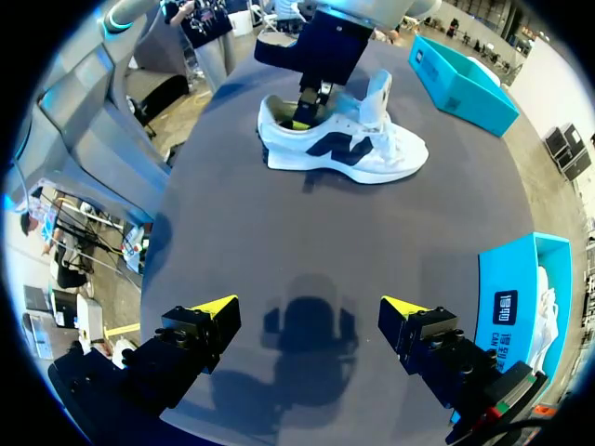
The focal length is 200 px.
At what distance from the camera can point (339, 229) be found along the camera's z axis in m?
0.293

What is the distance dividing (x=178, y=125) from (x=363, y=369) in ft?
7.488

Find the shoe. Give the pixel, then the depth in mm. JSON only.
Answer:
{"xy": [344, 150], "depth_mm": 269}

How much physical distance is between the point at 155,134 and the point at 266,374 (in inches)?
95.01

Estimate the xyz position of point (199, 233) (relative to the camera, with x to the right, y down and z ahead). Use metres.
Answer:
(-0.190, 0.009, 0.297)

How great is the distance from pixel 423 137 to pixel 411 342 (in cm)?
43.1

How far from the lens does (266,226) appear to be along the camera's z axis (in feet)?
0.976

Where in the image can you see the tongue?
[376, 98]

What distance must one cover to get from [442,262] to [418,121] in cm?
33.4

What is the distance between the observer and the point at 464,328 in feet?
0.760

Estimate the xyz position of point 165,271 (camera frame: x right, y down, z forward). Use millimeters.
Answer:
(-263, 78, 276)

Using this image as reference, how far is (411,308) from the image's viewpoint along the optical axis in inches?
3.52

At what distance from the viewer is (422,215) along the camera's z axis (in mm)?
297

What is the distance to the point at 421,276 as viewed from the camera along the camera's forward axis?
266 millimetres

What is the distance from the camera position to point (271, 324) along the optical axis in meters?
0.253

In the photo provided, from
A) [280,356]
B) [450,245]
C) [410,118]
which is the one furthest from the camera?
[410,118]

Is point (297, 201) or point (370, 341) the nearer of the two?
point (370, 341)

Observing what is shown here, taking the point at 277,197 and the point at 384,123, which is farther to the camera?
the point at 277,197

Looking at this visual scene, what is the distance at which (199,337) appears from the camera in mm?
63
